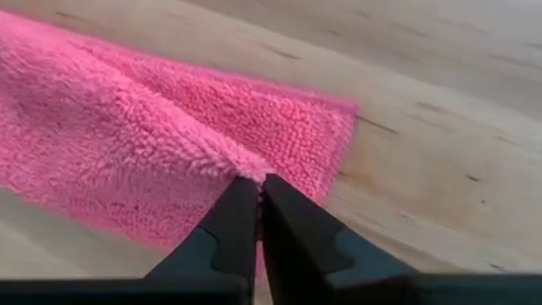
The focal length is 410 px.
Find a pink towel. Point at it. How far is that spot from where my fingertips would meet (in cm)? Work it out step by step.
Where the fingertips would meet: pixel (261, 192), depth: about 10.9 cm
Pink towel: pixel (117, 132), depth: about 15.9 cm
Ahead = object depth - fingertip depth = 15.9 - 10.9 = 5.0 cm
Right of the fingertips: about -5.1 cm
Down from the fingertips: about -1.5 cm
Distance = sqrt(ahead^2 + right^2 + down^2) = sqrt(5.0^2 + (-5.1)^2 + (-1.5)^2) = 7.3 cm
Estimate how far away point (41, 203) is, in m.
0.18
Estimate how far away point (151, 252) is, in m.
0.18
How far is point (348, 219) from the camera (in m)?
0.16
